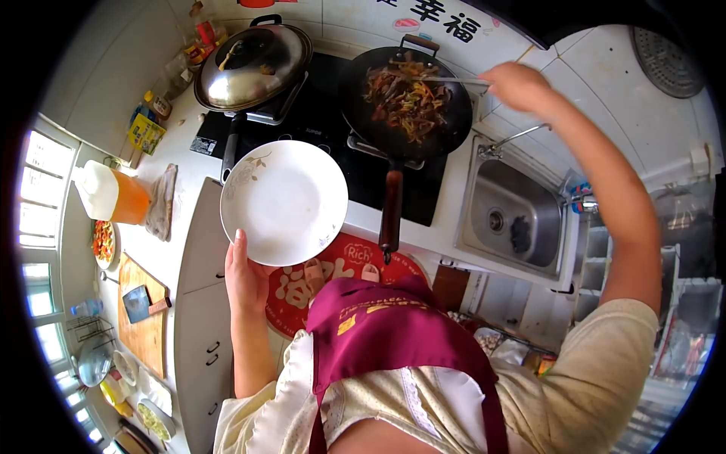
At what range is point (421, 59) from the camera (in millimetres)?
499

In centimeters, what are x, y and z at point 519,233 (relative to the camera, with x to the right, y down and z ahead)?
(58.1, 3.2, 81.8)

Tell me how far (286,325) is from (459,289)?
110.5 cm

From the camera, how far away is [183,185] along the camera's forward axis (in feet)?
1.672

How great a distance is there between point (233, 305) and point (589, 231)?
44.98 inches

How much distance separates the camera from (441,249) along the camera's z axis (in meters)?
0.607

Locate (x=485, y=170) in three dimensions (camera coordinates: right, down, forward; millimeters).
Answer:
(414, -211, 806)

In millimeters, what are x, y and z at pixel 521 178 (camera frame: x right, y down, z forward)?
(554, -181, 758)

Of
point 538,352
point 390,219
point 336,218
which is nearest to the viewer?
point 336,218

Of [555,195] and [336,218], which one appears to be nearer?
[336,218]

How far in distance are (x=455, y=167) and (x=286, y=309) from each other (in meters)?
1.181

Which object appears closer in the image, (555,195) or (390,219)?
(390,219)

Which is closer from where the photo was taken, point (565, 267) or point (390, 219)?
point (390, 219)

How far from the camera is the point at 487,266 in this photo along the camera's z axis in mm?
651

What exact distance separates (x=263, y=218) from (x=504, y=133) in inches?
28.31

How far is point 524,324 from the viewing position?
943 millimetres

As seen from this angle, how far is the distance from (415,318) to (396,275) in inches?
43.78

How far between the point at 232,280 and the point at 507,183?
91.9cm

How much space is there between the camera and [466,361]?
207 millimetres

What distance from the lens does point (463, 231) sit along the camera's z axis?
62.5 cm

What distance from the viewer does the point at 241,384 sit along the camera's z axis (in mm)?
273

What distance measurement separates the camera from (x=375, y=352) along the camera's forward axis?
24.3 centimetres

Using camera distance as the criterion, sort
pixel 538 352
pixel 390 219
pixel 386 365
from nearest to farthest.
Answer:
pixel 386 365
pixel 390 219
pixel 538 352
